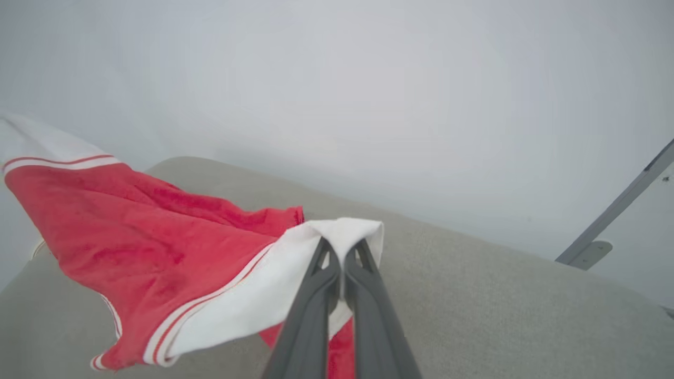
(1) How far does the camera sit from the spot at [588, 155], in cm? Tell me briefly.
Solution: In this image, the depth of the spot at [588, 155] is roughly 41.2 centimeters.
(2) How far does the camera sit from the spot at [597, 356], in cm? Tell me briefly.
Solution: In this image, the depth of the spot at [597, 356] is roughly 31.2 centimeters.
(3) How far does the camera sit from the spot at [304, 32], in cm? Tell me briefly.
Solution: In this image, the depth of the spot at [304, 32] is roughly 47.4 centimeters.
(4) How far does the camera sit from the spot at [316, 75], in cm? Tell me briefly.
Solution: In this image, the depth of the spot at [316, 75] is roughly 51.9 centimeters.
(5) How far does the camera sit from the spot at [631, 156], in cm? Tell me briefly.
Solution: In this image, the depth of the spot at [631, 156] is roughly 38.5 centimeters.
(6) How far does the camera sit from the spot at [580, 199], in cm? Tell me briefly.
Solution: In this image, the depth of the spot at [580, 199] is roughly 46.2 centimeters.
